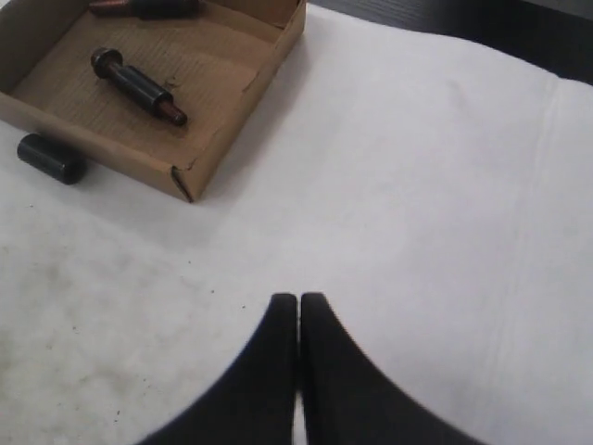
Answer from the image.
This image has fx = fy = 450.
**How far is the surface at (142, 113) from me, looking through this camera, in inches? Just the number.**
11

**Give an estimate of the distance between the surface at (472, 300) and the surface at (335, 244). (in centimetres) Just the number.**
7

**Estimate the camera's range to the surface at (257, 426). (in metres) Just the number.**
0.06

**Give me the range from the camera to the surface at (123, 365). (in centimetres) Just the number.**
22

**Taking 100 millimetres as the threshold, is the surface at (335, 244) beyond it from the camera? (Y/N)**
Y

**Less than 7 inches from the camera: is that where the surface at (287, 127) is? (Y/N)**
N

